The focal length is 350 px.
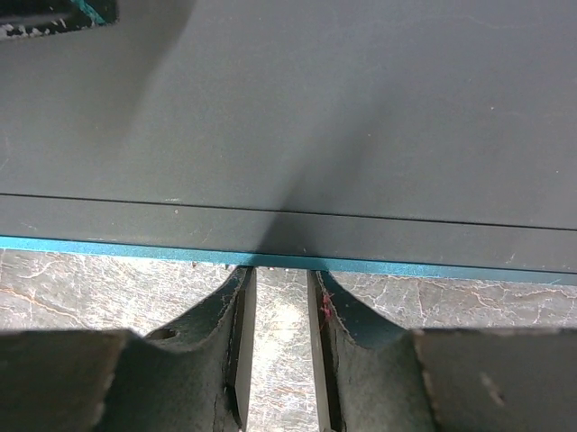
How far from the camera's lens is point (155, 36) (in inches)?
4.41

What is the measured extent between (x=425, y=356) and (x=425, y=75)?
10.2 centimetres

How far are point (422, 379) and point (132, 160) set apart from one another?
11.5cm

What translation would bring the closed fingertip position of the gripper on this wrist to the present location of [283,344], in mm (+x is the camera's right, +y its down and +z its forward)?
(0, 45, 32)

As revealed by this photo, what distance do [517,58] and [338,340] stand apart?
10.5cm

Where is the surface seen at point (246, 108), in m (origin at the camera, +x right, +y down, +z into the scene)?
(-0.013, -0.036, 0.116)

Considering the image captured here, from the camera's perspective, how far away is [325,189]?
0.120 m

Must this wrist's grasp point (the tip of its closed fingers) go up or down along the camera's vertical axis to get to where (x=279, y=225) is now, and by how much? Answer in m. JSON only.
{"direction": "up", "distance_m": 0.018}

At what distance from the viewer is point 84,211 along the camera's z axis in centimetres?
12.6

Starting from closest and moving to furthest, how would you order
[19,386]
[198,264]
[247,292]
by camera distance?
[19,386]
[247,292]
[198,264]

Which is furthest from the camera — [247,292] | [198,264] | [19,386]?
[198,264]

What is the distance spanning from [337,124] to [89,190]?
0.089 metres

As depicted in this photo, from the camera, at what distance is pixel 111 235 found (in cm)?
12.7

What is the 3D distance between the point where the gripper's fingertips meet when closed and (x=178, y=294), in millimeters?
62

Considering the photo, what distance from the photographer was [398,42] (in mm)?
110

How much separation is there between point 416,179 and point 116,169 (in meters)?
0.103

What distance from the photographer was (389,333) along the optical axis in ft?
0.239

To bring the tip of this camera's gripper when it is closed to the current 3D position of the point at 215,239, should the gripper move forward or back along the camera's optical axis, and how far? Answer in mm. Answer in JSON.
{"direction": "back", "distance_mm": 23}

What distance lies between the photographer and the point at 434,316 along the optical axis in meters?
0.174

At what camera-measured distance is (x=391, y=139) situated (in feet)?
0.380

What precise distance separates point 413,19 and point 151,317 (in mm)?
172

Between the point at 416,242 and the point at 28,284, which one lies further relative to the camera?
the point at 28,284

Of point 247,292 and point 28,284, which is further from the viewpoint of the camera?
point 28,284

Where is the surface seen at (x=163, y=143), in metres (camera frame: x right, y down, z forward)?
(-0.042, -0.025, 0.119)

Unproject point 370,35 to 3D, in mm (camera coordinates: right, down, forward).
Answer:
(26, -57, 110)

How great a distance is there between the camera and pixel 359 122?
115mm

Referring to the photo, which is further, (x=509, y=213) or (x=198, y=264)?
(x=198, y=264)
